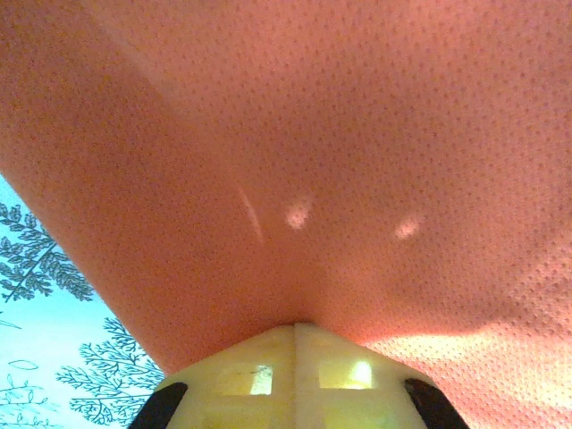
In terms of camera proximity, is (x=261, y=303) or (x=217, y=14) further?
(x=261, y=303)

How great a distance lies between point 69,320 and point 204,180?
0.211ft

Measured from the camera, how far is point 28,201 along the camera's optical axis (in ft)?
0.257

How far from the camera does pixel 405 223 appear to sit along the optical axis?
0.240ft

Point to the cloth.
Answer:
[313, 161]

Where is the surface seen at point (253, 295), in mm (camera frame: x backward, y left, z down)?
(-85, 9, 20)

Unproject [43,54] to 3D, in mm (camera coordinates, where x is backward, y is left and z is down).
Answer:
(-64, 46, -30)

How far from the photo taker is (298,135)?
6.8 cm

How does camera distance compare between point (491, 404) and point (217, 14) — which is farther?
point (491, 404)

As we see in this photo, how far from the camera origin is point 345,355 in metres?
0.073

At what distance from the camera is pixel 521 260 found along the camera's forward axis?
0.236ft

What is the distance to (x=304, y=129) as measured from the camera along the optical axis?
6.8 cm

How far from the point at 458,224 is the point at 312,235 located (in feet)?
0.100

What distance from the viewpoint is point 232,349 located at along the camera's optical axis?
7.6 centimetres

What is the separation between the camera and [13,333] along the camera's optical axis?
0.105 metres

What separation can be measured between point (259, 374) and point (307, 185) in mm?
40

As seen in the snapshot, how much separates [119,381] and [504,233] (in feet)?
0.389
